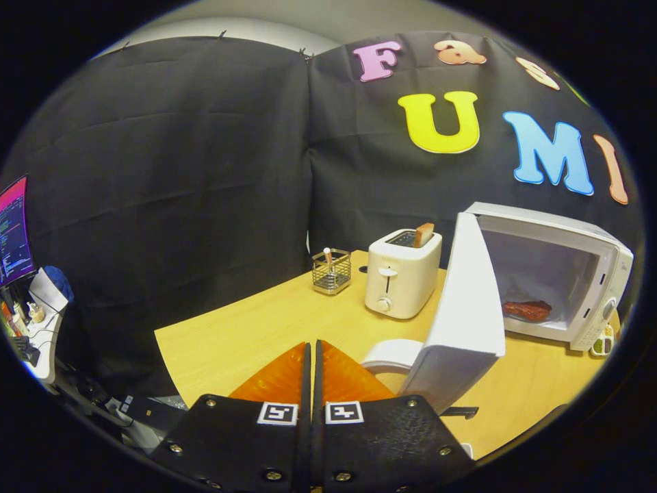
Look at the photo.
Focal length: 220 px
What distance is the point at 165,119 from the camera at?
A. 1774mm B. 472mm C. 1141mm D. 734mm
B.
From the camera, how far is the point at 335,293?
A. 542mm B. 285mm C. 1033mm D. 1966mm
A.
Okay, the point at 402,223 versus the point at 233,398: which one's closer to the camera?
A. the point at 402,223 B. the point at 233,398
B.
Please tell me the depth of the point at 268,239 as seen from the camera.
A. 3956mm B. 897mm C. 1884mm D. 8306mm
B.
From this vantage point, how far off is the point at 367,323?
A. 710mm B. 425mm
B.
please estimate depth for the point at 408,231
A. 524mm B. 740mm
A.
